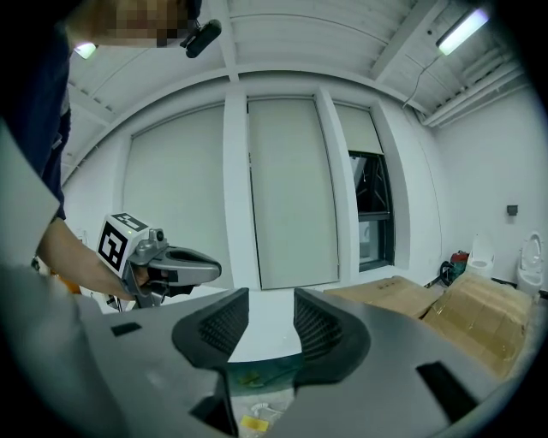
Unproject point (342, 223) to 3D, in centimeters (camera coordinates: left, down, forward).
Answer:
(-60.1, 1.7, 107.5)

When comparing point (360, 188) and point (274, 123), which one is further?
point (360, 188)

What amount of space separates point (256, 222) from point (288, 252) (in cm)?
39.1

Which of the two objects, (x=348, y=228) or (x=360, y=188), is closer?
(x=348, y=228)

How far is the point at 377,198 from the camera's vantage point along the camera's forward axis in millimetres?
1395

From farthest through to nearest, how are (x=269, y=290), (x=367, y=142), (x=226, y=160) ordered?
(x=367, y=142) → (x=269, y=290) → (x=226, y=160)

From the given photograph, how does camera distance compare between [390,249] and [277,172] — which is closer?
[277,172]

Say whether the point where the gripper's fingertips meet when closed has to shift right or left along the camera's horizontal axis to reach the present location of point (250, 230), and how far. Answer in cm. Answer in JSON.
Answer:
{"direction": "left", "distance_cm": 17.8}

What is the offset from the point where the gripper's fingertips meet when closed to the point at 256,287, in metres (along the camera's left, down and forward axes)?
(0.141, 0.483, 0.885)

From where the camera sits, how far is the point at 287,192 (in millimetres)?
1140

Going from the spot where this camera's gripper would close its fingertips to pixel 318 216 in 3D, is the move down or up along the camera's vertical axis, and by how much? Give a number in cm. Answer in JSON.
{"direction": "up", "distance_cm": 9.8}

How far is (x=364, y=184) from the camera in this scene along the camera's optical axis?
53.98 inches

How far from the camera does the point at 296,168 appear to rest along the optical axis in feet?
3.75

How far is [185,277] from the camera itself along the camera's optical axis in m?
0.15

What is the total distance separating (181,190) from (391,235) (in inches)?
94.61

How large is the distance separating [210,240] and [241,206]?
0.47 m

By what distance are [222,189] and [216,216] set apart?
0.817ft

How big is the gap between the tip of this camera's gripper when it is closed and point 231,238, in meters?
0.93

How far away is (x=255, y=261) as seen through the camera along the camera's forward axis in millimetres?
1012

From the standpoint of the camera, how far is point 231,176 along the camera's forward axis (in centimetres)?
97.3

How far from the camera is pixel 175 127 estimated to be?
1.09 m

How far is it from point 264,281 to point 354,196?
1.10 metres

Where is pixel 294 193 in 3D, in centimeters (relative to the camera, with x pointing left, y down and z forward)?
(-18.5, -25.3, 114.4)

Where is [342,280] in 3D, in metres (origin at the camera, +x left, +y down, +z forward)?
(-0.643, 0.556, 1.090)

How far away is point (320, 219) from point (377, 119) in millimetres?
1569

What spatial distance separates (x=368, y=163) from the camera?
134.5cm

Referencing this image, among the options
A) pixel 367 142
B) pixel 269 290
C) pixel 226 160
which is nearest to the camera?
pixel 226 160
